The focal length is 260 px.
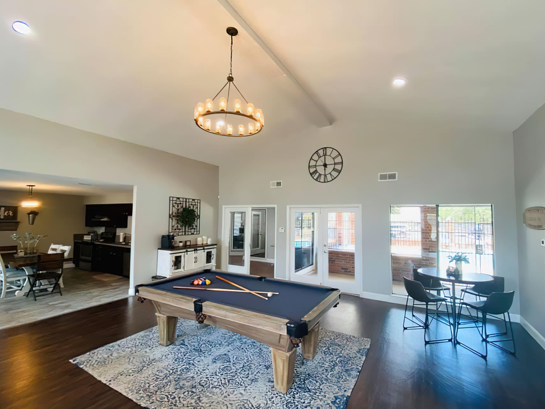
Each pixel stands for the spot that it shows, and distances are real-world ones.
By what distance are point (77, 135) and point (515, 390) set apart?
703 centimetres

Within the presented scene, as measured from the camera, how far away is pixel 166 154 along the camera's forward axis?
6.35 m

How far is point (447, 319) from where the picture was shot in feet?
14.5

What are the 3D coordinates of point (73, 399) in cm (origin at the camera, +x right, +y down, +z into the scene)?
(-185, 181, 250)

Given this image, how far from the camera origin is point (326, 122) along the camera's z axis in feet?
18.4

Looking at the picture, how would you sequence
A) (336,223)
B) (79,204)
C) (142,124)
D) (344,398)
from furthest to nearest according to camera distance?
(79,204), (336,223), (142,124), (344,398)

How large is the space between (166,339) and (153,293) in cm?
77

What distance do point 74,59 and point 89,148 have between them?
1.97 meters

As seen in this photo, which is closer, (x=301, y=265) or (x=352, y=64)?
(x=352, y=64)

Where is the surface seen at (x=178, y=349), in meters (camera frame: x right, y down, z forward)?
(-1.22, 1.88, 3.43)

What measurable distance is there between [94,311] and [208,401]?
11.1 feet

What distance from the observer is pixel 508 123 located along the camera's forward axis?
13.3 ft

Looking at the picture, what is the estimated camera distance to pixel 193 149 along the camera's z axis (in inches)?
254

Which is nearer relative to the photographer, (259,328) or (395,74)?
(259,328)

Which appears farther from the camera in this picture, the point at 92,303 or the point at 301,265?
the point at 301,265

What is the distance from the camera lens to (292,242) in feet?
21.4

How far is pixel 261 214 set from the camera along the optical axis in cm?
895

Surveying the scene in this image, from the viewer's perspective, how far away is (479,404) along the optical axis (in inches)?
93.8

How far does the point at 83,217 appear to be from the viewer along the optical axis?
30.5 ft

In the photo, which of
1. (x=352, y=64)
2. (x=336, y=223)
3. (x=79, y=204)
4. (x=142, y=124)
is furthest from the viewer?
(x=79, y=204)

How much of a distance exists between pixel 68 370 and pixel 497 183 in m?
6.74

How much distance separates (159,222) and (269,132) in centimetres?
331

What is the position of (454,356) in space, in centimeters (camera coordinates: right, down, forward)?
(232, 193, 326)
